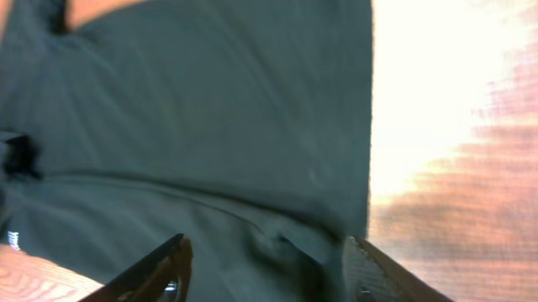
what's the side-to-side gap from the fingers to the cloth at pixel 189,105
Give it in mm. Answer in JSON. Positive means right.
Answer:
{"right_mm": -71}
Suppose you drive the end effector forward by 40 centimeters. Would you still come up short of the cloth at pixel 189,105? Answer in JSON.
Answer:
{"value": false}
